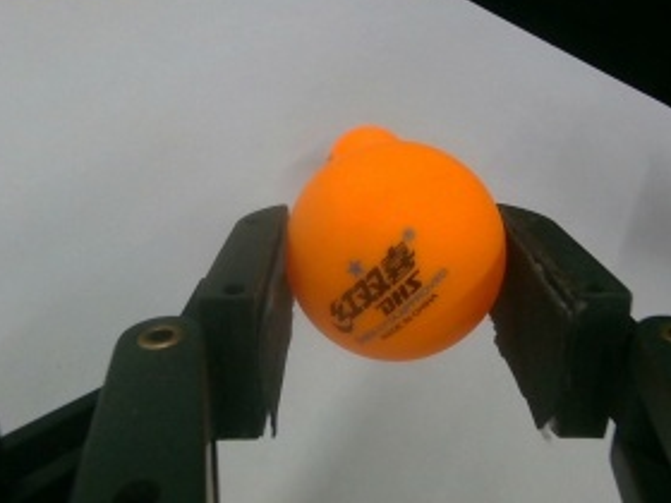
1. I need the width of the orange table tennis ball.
Approx. 1.3 in.
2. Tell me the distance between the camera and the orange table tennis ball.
Approx. 2.7 in.
